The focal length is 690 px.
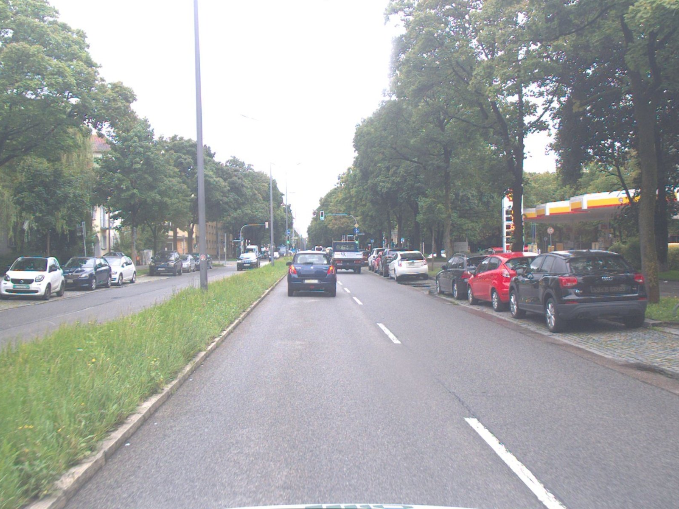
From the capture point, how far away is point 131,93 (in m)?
27.8

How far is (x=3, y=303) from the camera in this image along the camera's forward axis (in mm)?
23407

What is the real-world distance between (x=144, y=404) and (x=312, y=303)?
13.7m

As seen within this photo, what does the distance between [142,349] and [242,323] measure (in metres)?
6.98

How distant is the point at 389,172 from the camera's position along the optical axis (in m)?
44.8

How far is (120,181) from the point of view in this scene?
155 ft

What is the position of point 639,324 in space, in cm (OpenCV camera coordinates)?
(581, 129, 1343)

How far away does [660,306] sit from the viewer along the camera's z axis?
14.7 metres

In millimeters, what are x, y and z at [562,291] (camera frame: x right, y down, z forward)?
(4199, 658, 13045)

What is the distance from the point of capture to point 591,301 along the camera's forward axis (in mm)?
12330

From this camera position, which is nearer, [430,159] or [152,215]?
[430,159]

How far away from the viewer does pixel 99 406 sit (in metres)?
5.29

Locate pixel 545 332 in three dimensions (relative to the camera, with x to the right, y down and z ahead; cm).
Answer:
(395, 142, 1322)

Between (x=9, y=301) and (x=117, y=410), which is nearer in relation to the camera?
(x=117, y=410)

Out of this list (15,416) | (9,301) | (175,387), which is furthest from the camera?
(9,301)

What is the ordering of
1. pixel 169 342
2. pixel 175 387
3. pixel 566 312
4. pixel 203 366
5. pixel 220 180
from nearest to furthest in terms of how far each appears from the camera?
pixel 175 387
pixel 169 342
pixel 203 366
pixel 566 312
pixel 220 180

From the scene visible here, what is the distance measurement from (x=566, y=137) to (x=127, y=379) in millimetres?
25154

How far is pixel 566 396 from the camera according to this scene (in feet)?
24.7

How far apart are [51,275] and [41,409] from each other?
23.0 meters

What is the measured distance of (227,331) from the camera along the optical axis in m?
12.1

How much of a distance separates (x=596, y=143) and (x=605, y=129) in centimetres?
242

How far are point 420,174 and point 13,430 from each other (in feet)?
135

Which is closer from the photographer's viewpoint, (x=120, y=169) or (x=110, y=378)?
(x=110, y=378)
